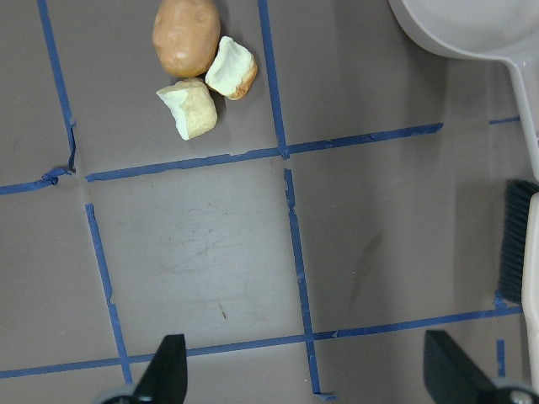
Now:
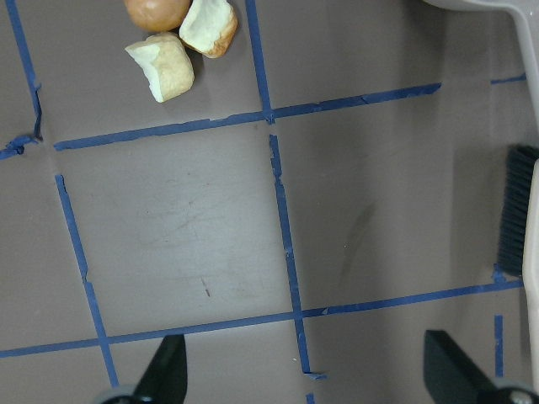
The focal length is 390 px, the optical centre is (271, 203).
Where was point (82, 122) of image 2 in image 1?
[113, 156]
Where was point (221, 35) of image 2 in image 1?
[243, 81]
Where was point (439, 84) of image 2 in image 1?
[441, 124]
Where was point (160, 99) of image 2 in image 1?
[186, 137]
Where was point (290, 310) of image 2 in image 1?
[302, 332]
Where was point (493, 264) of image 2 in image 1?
[494, 291]
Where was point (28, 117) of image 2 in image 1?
[63, 151]
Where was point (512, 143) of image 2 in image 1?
[510, 178]
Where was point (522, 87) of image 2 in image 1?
[518, 127]
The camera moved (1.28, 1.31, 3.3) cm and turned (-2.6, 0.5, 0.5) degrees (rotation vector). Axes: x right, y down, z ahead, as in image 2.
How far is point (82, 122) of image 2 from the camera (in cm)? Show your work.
In image 1: (113, 156)
Lens distortion: small
Without the rotation = (113, 156) rotated by (2.6, -0.5, -0.5) degrees = (107, 139)
Parallax in x = 107 − 82 = 25 px
Pixels from centre = 107 − 271 = -164 px
Depth = (focal length × move right − pixels from centre × move ahead) ÷ parallax = (390 × 1.28 − (-164) × 3.3) ÷ 25 = (499.2 − (-541.2)) ÷ 25 = 1040.4 ÷ 25 = 41.6 cm
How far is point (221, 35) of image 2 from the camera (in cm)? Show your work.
In image 1: (243, 81)
Lens distortion: small
Without the rotation = (243, 81) rotated by (2.6, -0.5, -0.5) degrees = (238, 61)
Parallax in y = 61 − 35 = 26 px
Pixels from centre = 61 − 203 = -142 px
Depth = (focal length × move down − pixels from centre × move ahead) ÷ parallax = (390 × 1.31 − (-142) × 3.3) ÷ 26 = (510.9 − (-468.6)) ÷ 26 = 979.5 ÷ 26 = 37.7 cm
